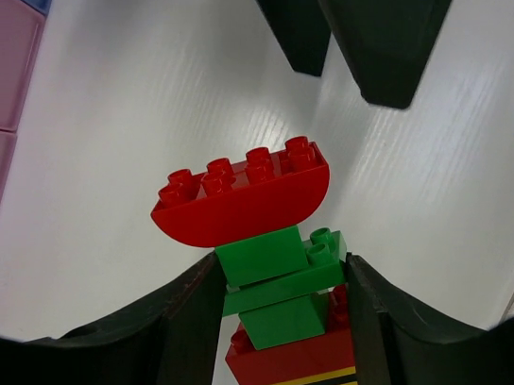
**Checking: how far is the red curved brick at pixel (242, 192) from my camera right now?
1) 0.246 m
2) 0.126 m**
2

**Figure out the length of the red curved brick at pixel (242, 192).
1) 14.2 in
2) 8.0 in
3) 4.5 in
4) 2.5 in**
4

